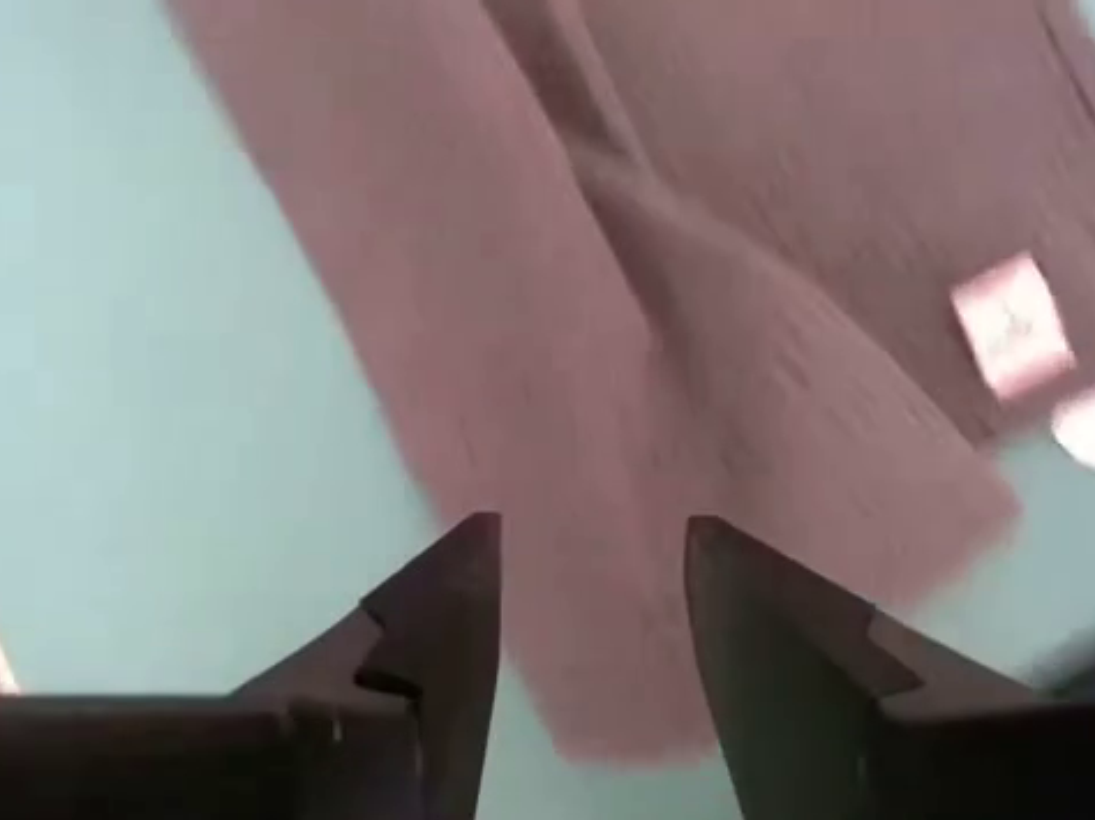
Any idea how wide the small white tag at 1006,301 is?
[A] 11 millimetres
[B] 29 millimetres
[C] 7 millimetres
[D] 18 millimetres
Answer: B
